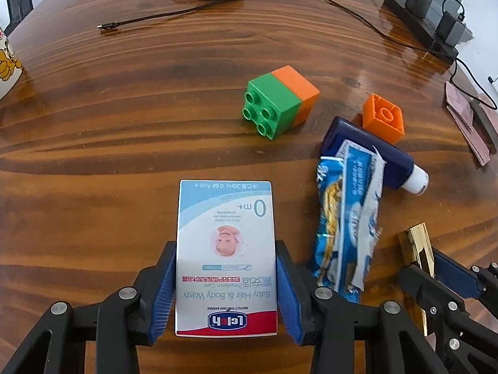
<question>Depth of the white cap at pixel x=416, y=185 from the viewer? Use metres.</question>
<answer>0.129 m.</answer>
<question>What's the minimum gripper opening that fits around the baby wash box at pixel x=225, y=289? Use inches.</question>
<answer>1.7 in.</answer>
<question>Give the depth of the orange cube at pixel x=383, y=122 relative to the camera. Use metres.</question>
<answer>0.152 m.</answer>
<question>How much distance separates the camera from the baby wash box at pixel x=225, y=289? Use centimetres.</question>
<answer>9.7 cm.</answer>
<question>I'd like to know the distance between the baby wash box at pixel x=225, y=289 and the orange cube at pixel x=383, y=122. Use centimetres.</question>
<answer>16.6 cm.</answer>
